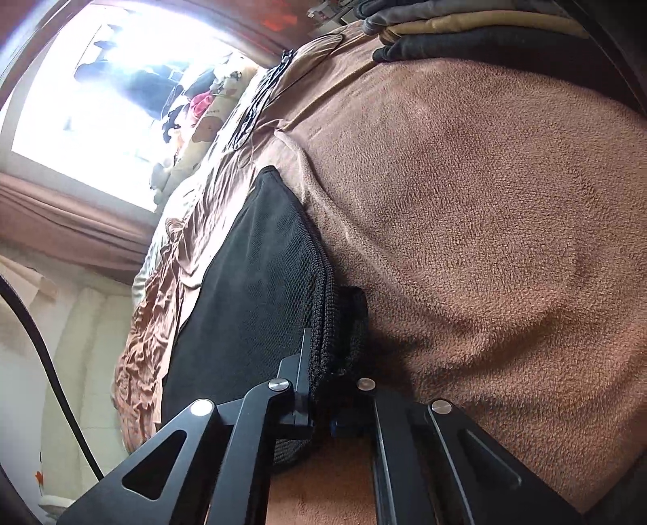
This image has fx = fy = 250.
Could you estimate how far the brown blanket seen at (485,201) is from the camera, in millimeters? 104 millimeters.
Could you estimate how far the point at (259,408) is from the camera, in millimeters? 71 millimeters.
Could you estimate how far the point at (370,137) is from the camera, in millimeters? 188 millimeters.
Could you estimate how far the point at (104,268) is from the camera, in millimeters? 1190 millimeters.
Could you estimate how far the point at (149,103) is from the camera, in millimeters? 1338 millimeters.
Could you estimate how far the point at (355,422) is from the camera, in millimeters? 74 millimeters.
